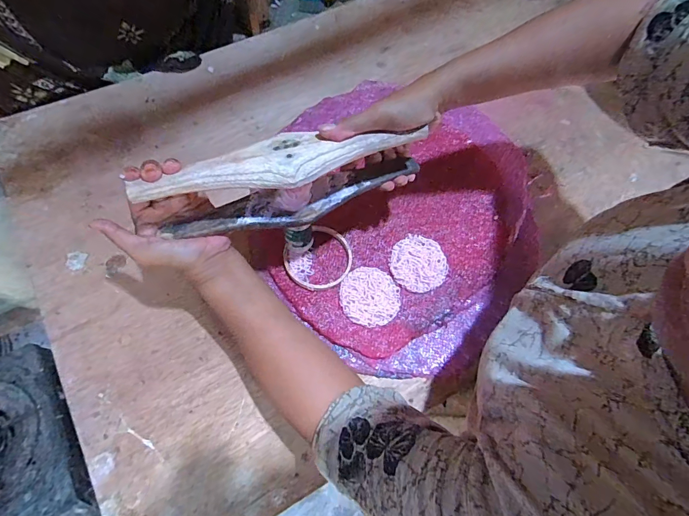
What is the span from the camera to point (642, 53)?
0.330 meters

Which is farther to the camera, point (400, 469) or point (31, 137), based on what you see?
point (31, 137)

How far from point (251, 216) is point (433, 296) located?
0.250 metres

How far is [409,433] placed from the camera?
0.924ft

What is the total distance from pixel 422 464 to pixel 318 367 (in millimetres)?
152

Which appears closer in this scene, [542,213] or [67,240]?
[67,240]

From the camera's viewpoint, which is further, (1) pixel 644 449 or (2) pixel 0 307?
(2) pixel 0 307

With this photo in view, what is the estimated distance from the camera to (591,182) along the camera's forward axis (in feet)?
1.917

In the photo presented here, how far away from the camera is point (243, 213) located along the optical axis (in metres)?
0.404

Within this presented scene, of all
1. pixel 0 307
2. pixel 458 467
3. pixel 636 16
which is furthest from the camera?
pixel 0 307

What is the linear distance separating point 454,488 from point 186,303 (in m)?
0.371

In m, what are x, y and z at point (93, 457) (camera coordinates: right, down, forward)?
(-0.269, 0.214, 0.407)

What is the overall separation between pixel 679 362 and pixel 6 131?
0.794m

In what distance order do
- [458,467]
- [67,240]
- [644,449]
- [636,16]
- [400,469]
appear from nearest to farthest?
[644,449] < [458,467] < [400,469] < [636,16] < [67,240]

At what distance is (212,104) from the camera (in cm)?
59.4

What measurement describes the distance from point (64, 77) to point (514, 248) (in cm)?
70.8

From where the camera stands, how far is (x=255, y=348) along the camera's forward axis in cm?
38.0

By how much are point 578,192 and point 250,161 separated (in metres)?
0.494

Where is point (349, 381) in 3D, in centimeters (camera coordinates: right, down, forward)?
(0.5, 12.4, 38.2)

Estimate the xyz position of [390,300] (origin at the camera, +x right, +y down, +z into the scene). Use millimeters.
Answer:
(59, 54, 481)

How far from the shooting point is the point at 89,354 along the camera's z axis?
0.444 meters

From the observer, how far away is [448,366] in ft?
1.513

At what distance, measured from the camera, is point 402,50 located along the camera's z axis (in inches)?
25.97
